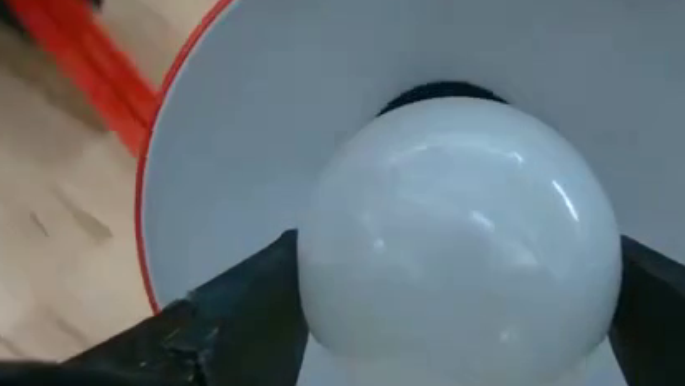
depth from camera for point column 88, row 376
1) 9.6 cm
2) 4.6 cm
2) 4.6 cm
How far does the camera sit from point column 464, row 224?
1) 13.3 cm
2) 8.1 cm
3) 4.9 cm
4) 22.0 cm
2) 8.1 cm
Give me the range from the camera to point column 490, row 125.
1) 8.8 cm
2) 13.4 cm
1) 8.8 cm
